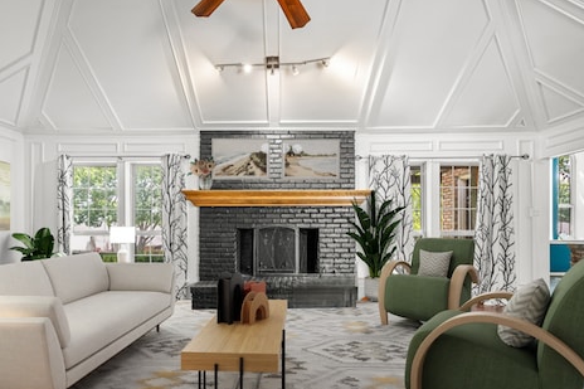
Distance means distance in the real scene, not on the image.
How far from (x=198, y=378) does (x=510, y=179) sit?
18.4ft

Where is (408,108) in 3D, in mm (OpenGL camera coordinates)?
(1583, 1157, -6317)

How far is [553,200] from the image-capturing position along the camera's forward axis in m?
9.30

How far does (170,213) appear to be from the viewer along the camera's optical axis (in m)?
6.33

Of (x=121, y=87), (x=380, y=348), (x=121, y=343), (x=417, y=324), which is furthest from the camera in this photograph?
(x=121, y=87)

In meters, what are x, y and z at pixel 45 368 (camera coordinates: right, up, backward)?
(-1.22, -0.86, -2.13)

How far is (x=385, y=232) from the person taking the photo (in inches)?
237

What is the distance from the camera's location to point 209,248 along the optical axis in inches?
249

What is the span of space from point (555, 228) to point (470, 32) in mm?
5824

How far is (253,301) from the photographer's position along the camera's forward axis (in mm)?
2712

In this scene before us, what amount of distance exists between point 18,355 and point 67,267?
1.61 metres

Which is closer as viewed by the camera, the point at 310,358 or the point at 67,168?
the point at 310,358

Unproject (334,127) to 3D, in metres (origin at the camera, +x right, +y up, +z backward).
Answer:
(0.59, 0.93, -6.47)

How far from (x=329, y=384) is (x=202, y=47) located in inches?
163

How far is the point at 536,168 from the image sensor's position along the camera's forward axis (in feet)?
21.9

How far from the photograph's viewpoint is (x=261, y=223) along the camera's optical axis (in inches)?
251

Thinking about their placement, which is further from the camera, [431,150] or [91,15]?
[431,150]

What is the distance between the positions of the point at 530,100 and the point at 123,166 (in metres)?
5.67

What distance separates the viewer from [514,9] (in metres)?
5.02

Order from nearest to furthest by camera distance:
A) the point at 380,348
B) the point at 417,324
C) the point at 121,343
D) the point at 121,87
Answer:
1. the point at 121,343
2. the point at 380,348
3. the point at 417,324
4. the point at 121,87

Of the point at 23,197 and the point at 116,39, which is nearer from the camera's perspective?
the point at 116,39

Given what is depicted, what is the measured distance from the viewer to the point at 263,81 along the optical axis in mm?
5831

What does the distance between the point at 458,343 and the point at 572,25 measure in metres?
4.06
